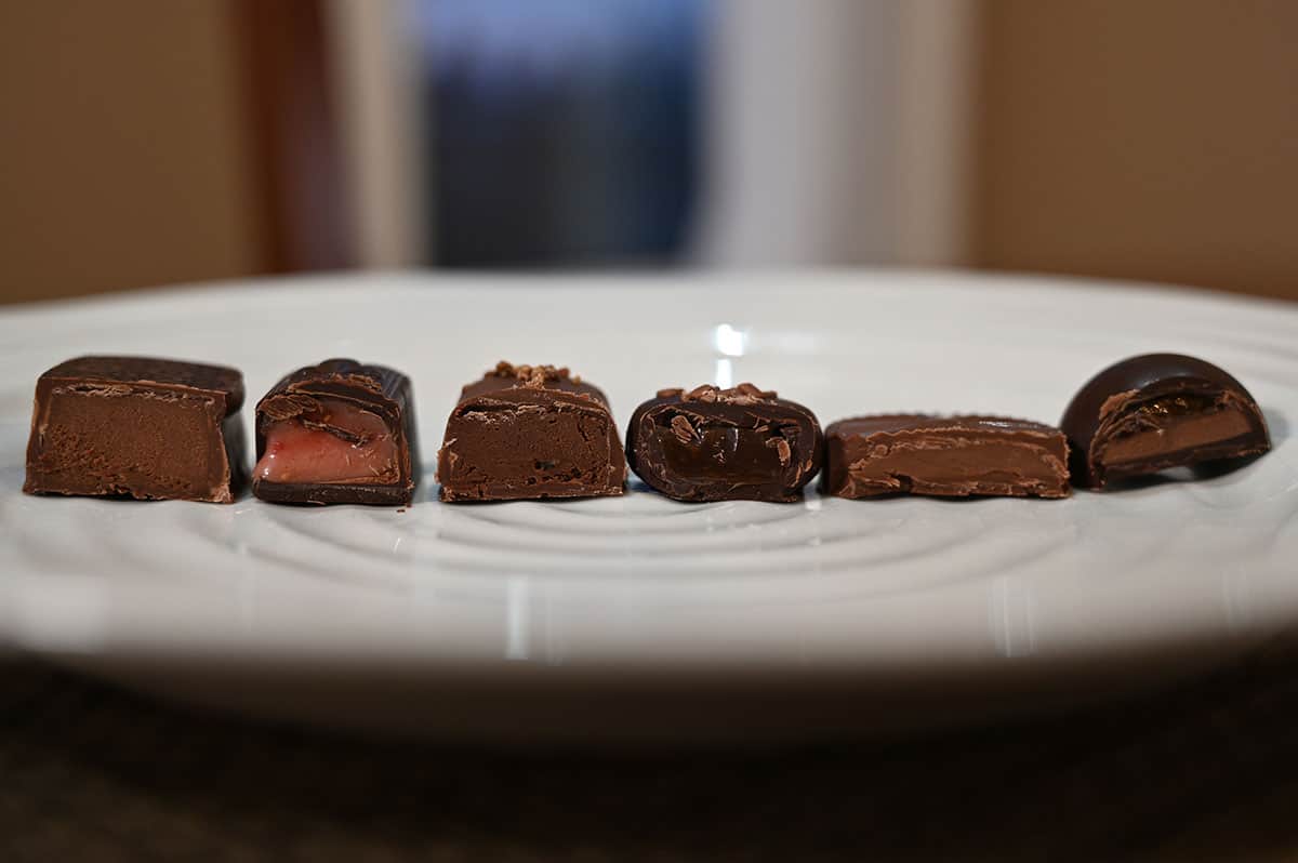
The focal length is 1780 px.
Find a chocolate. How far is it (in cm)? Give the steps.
Pixel: (943, 455)
Edge pixels: (826, 455), (1065, 459)
Apparent size = √((1065 - 826)² + (459 - 455)²) = 239 px
Actual size ≈ 3.1 cm
Distance from the camera = focal length × actual size / apparent size = 1780 × 3.1 / 239 = 23.1 cm
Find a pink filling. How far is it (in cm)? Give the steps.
Pixel: (329, 449)
Edge pixels: (264, 452), (395, 446)
Apparent size = √((395 - 264)² + (452 - 446)²) = 131 px
Actual size ≈ 1.7 cm
Distance from the camera = focal length × actual size / apparent size = 1780 × 1.7 / 131 = 23.1 cm
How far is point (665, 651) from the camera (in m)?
0.17
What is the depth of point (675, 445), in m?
0.23
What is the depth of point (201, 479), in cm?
23.0
